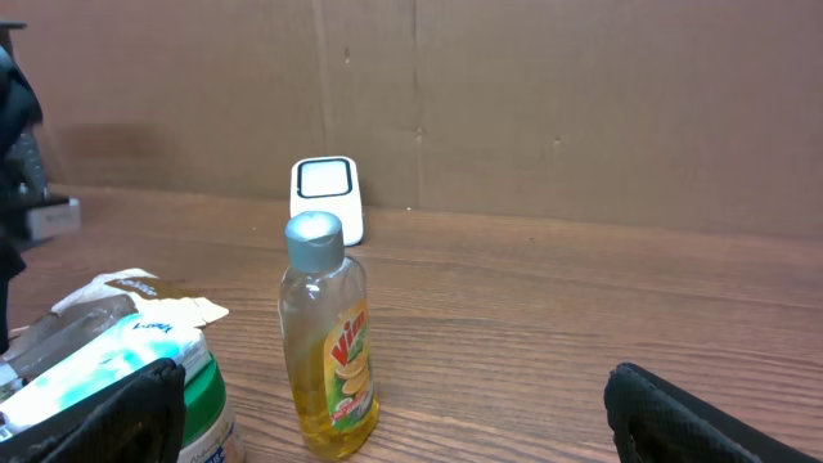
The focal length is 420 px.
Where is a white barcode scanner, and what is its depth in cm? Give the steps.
Position in the image: (324, 175)
Edges: (291, 201), (360, 201)
Apparent size = 360 - 291 = 69 px
Physical size ~ 8.9 cm
Depth = focal length * physical size / apparent size = 420 * 8.9 / 69 = 54.2 cm
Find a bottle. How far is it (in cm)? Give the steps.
Position in the image: (324, 310)
Edges: (283, 339), (367, 330)
Apparent size = sqrt((367 - 283)**2 + (339 - 330)**2) = 84 px
Physical size ~ 5.0 cm
Depth = focal length * physical size / apparent size = 420 * 5.0 / 84 = 25.0 cm
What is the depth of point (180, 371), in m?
0.09
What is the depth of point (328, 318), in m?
0.24
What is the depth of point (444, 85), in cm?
56.8
